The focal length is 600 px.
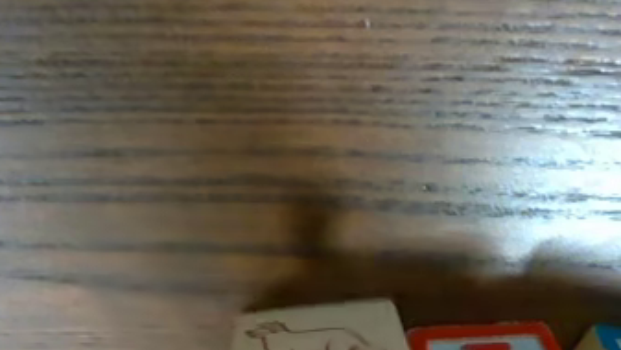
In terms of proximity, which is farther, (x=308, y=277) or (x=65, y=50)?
(x=308, y=277)

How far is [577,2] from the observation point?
8.7 centimetres

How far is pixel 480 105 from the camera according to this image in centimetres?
9.5

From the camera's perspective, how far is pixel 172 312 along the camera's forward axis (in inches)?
4.49

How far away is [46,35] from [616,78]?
8.6 centimetres

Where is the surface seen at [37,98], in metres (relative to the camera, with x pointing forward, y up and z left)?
(0.090, 0.011, 0.041)

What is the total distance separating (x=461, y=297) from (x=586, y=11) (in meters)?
0.057

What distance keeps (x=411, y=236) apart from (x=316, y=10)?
0.045 m

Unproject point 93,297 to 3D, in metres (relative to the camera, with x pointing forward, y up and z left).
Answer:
(0.111, -0.023, 0.041)

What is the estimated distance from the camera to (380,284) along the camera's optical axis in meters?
0.113

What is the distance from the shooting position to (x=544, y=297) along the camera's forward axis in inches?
4.63

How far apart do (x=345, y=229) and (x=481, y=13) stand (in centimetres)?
4.3

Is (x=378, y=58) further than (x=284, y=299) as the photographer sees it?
No

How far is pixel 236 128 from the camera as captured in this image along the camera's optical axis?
0.310 ft

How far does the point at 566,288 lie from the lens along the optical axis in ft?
0.383

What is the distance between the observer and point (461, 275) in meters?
0.113

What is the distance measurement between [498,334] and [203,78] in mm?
72

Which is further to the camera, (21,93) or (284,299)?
(284,299)

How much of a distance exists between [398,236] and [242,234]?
0.028 metres

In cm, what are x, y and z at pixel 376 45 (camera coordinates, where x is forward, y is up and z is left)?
(8.9, 1.9, -1.0)

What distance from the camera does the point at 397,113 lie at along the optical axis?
0.312ft
